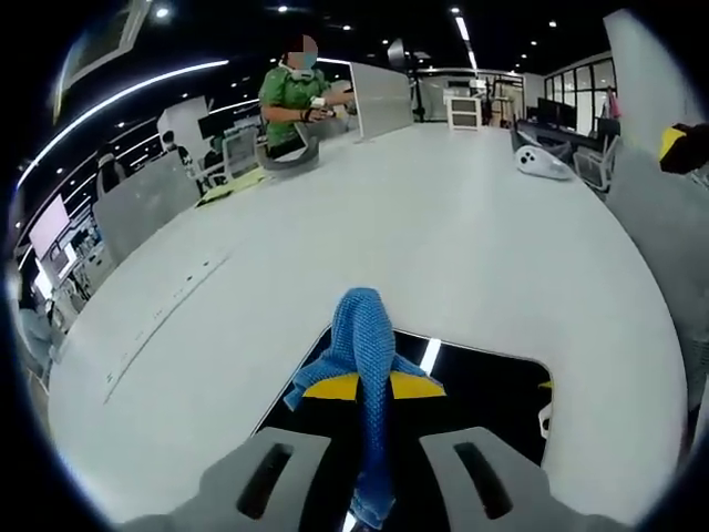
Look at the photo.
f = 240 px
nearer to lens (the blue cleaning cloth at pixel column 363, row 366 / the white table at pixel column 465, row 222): the blue cleaning cloth
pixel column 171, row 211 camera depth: 65.8 cm
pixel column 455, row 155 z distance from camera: 52.0 cm
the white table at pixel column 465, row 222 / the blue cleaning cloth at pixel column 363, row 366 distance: 21.9 cm
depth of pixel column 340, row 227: 29.0 cm
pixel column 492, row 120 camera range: 419.8 cm
